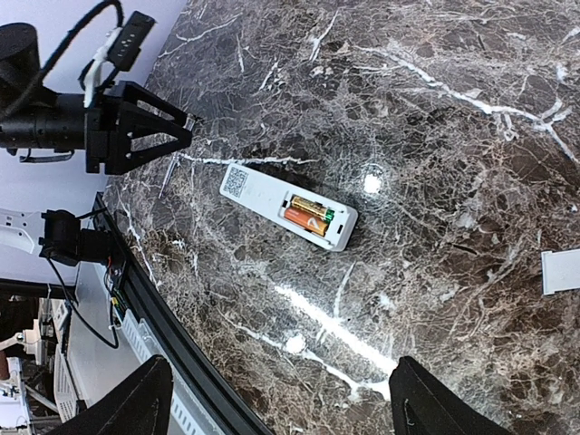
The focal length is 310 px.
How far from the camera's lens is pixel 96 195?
2.203 ft

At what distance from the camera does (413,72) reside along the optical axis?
0.727 ft

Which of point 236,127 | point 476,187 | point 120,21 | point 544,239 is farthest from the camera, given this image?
point 236,127

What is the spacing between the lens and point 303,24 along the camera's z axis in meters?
0.314

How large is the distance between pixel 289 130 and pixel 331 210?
0.359 ft

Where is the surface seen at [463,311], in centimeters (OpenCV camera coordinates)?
(11.9, 6.1, 17.3)

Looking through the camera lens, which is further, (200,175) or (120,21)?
(200,175)

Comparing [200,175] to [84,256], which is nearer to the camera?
[200,175]

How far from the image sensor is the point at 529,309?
145 mm

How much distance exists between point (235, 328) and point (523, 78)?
0.338m

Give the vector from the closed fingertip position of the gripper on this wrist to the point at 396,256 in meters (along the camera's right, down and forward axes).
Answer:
(0.082, -0.025, 0.118)

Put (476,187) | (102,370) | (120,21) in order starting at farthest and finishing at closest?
1. (102,370)
2. (120,21)
3. (476,187)

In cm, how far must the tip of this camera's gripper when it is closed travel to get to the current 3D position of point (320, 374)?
16.0

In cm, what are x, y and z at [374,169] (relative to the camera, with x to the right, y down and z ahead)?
(7.3, -3.8, 23.3)

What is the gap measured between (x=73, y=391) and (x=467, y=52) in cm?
110.7

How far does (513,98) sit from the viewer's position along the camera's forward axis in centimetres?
16.7

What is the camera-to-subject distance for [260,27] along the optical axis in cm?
36.6

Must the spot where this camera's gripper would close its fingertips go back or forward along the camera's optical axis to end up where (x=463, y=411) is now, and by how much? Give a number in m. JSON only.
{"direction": "back", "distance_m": 0.037}

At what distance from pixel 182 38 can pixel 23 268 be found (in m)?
0.671

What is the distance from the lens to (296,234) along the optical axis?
272mm

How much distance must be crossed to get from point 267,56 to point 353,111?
0.157 meters

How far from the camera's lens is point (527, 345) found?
14.0 centimetres

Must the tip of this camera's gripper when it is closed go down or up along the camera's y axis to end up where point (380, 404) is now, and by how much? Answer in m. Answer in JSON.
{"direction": "down", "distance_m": 0.086}

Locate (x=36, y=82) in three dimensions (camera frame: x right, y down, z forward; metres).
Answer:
(-0.208, -0.116, 0.189)

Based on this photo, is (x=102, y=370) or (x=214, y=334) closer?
(x=214, y=334)

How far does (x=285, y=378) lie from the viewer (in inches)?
9.92

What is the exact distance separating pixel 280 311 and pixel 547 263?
215 mm
